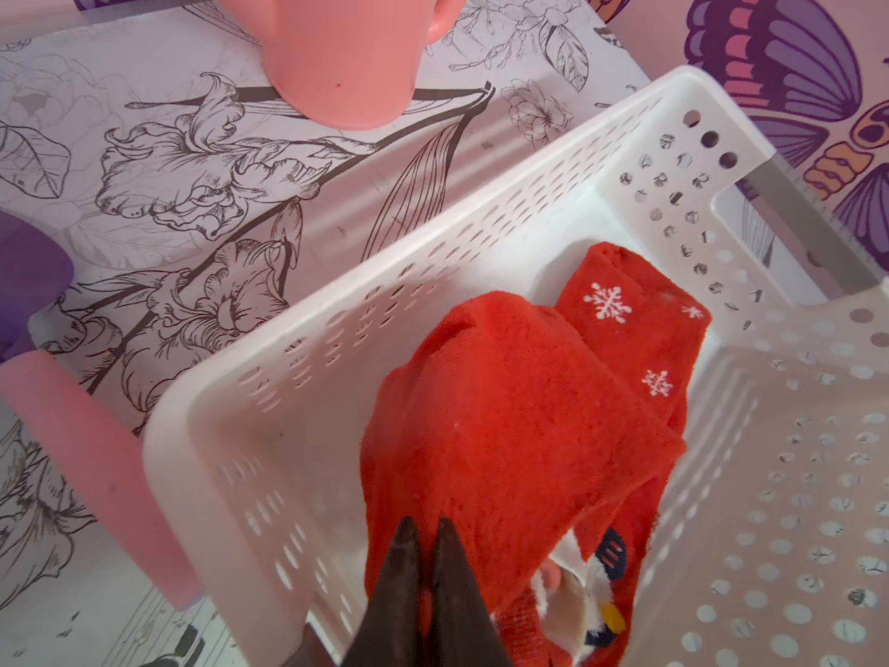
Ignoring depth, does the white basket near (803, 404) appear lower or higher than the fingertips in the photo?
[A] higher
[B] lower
A
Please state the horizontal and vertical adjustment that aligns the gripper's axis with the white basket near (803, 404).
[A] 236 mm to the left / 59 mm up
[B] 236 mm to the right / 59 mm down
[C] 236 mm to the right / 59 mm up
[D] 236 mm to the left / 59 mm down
B
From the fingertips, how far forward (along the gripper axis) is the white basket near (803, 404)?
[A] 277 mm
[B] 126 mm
B
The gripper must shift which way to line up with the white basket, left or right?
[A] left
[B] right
B
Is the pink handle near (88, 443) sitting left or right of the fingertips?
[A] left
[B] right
A
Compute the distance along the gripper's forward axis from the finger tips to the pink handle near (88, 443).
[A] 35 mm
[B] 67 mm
A
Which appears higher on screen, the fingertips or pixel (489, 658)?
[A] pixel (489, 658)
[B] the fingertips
B
